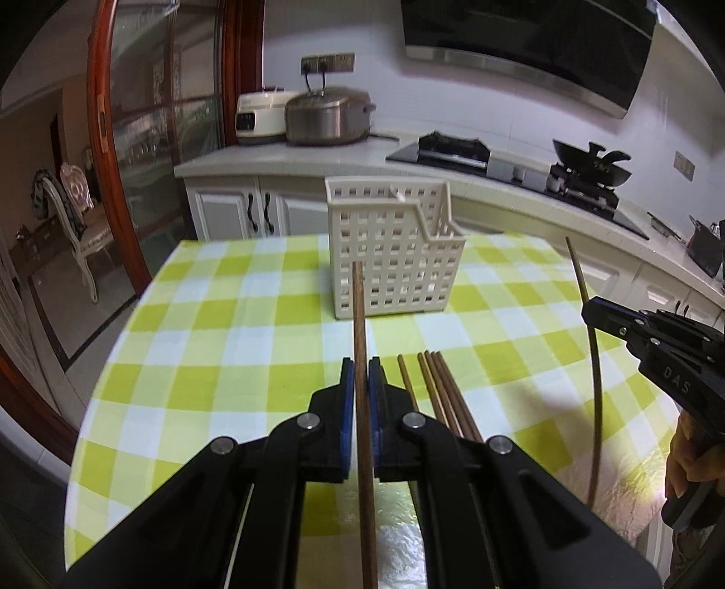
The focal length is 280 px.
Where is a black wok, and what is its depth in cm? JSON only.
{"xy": [570, 154], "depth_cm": 57.7}
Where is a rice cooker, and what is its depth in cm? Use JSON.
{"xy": [260, 111], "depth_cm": 82.2}
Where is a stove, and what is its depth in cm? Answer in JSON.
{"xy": [436, 150], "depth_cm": 71.3}
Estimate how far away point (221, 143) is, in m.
1.128
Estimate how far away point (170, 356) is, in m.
0.268
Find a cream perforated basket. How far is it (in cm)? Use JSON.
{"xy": [396, 225], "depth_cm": 25.9}
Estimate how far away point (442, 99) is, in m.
0.874
